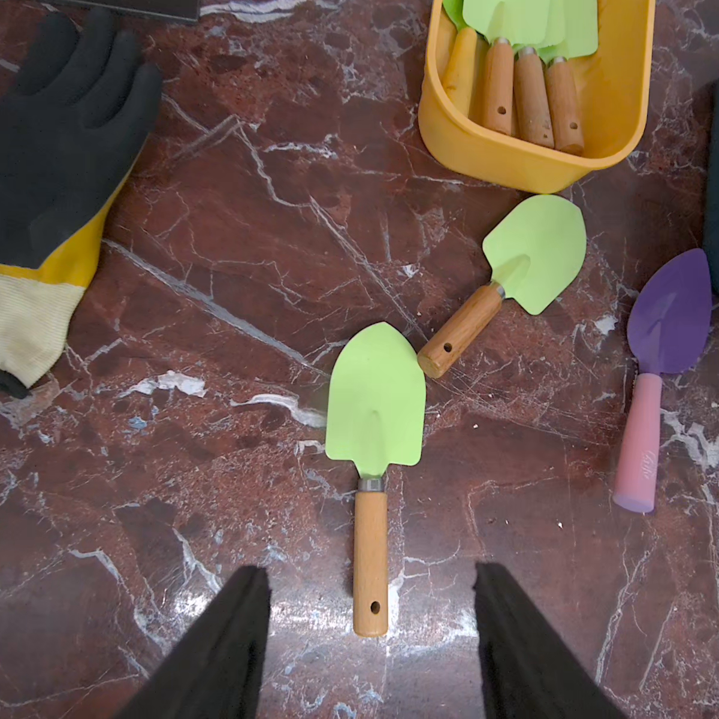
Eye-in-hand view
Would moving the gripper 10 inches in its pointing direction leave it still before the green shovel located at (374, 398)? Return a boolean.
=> false
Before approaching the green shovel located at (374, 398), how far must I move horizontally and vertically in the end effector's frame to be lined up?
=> right 0.2 inches, down 2.8 inches
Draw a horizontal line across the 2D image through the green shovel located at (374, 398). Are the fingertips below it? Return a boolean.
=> true
